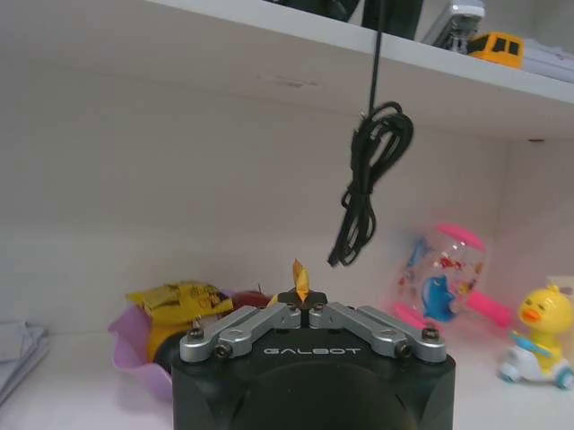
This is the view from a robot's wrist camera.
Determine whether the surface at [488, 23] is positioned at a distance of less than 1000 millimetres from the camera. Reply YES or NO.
YES.
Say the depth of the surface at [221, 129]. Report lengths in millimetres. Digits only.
467
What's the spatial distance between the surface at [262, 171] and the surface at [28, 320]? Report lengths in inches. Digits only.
14
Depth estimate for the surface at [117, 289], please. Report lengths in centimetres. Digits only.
46
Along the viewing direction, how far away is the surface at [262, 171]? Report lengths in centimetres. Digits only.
49
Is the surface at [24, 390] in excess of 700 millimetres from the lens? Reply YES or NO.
NO.
